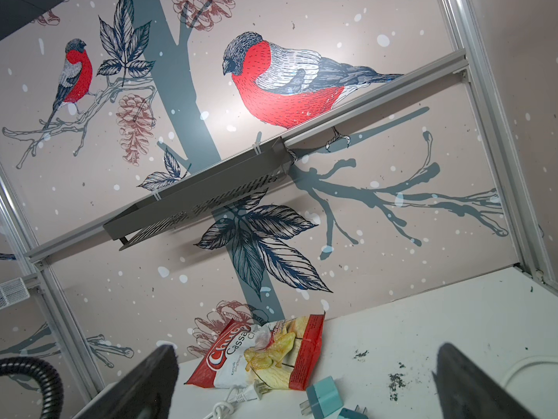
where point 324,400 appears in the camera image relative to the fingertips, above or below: below
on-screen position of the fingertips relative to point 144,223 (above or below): below
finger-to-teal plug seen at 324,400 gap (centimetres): 36.0
